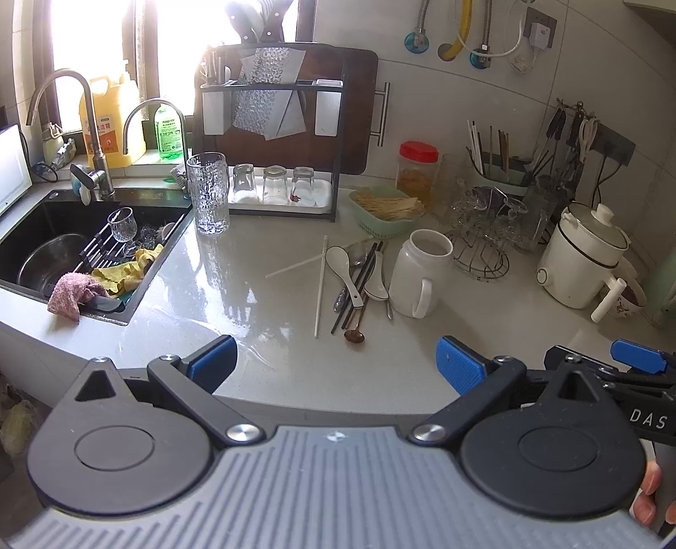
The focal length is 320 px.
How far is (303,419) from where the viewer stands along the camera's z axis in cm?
38.0

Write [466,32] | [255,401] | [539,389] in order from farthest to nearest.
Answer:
[466,32] → [255,401] → [539,389]

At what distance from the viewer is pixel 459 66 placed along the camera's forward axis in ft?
1.992

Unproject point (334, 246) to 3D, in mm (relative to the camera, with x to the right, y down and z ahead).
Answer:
(-6, -38, 620)

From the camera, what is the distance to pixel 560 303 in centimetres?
57.9

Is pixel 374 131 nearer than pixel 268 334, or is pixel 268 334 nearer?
pixel 268 334

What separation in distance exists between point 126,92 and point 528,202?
1123 mm

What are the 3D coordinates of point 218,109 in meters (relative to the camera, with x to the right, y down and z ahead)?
(-0.236, -0.310, 0.543)

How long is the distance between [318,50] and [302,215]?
0.363 metres

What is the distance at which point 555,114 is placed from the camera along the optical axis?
0.596 m

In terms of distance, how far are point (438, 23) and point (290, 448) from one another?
2.632ft

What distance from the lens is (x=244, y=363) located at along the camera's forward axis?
0.423 meters

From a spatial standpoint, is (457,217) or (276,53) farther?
(457,217)

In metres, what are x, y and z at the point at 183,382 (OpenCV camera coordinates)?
(-0.043, 0.033, 0.078)

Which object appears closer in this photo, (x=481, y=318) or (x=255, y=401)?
(x=255, y=401)

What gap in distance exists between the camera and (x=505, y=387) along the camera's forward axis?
0.252 feet

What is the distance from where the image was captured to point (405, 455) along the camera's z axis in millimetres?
54

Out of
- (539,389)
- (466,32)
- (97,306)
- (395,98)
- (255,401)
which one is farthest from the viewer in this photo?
(395,98)

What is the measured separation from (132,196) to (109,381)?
890mm

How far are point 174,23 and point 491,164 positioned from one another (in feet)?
3.199

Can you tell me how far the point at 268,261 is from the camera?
59.2cm

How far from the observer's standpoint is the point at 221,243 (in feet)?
2.031

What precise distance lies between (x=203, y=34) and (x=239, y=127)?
41.5 cm
